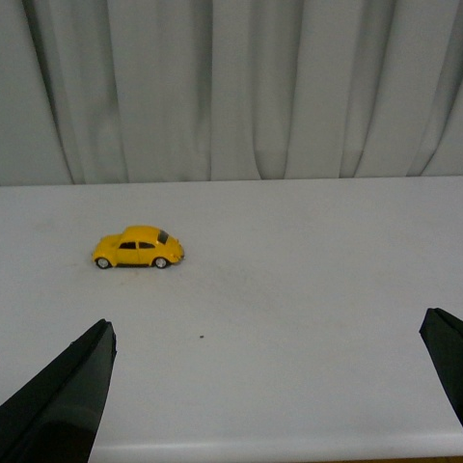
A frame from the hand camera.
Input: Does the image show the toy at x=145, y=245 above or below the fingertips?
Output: above
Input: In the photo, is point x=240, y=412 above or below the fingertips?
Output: below
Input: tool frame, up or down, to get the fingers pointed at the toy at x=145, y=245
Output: down
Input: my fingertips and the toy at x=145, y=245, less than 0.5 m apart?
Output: yes
